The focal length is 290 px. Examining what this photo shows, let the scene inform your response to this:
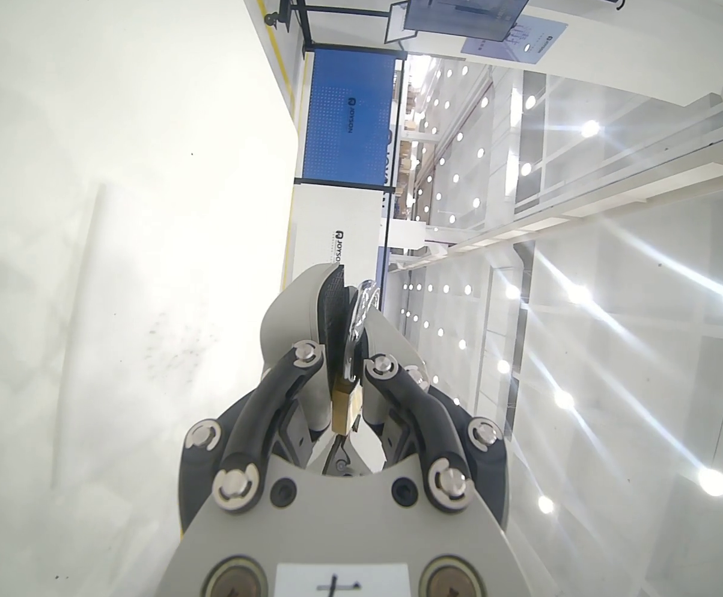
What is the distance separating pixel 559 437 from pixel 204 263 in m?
5.29

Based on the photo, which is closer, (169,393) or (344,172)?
(169,393)

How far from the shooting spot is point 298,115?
9.193 feet

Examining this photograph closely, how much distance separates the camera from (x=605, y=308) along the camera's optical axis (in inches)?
145.06

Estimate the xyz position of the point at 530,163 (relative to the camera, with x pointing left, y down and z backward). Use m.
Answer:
(-2.632, -2.082, -4.390)

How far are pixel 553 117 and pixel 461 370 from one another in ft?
15.62

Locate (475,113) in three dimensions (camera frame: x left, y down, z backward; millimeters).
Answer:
(-2182, -3542, -5380)

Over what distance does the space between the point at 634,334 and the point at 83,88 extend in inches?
186.37

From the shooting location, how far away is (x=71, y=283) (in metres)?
0.15

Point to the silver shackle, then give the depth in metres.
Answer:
[364,313], 0.117 metres

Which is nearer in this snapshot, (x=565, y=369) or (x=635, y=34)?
(x=635, y=34)

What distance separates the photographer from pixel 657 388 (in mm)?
3100

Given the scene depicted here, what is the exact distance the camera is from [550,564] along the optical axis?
4040 mm

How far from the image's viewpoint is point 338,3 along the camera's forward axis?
7.283 feet

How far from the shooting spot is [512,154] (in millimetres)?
4586

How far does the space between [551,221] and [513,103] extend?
2065 millimetres

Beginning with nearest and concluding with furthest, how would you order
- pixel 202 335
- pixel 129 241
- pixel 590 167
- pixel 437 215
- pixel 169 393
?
1. pixel 129 241
2. pixel 169 393
3. pixel 202 335
4. pixel 590 167
5. pixel 437 215

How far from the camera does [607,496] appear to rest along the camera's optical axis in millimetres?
3459
